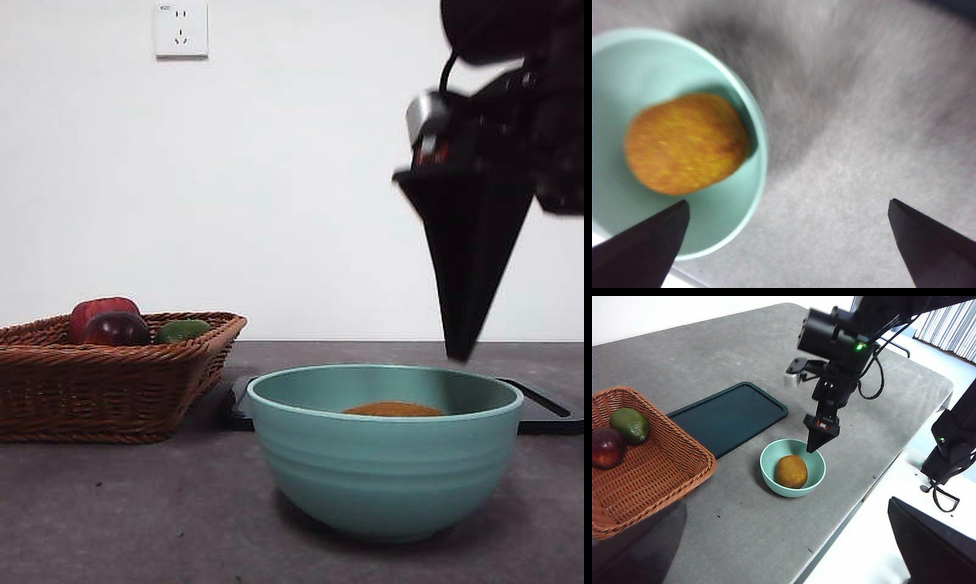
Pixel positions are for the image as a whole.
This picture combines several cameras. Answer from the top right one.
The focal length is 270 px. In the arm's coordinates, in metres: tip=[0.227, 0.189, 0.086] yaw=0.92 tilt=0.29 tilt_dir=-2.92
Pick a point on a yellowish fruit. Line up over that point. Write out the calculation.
Yellowish fruit: at (685, 143)
Going straight down, the gripper lands at: (809, 171)
Offset right in the image ≈ -0.062 m
Offset up in the image ≈ 0.025 m
Image right, in the arm's axes = (cos(yaw), sin(yaw)) = (cos(0.92), sin(0.92)) = (0.606, 0.796)
Image up, in the arm's axes = (-sin(yaw), cos(yaw)) = (-0.796, 0.606)
Move = offset right · image right + offset up · image up = -0.062 · (0.606, 0.796) + 0.025 · (-0.796, 0.606) = (-0.057, -0.034) m
Goal = tip + move = (0.227, 0.189) + (-0.057, -0.034) = (0.170, 0.155) m
Distance to move = √((-0.057)² + (-0.034)²) = 0.066 m
Lined up before moving (within 0.02 m)? 0.066 ≥ 0.02, so no
